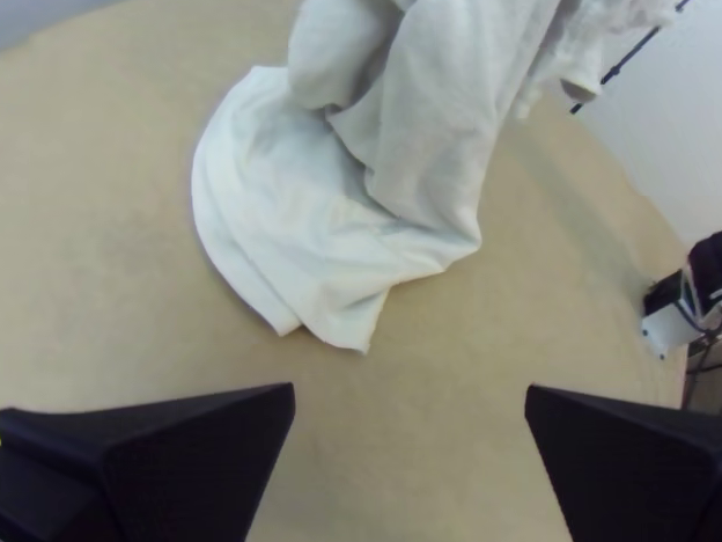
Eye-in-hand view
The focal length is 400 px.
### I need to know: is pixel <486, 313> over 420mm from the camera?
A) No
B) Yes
A

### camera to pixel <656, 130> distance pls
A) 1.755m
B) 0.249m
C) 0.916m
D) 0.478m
C

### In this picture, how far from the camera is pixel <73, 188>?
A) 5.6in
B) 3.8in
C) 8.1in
C

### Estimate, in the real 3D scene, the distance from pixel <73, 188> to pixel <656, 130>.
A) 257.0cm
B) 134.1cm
B

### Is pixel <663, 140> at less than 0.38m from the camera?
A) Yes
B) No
B

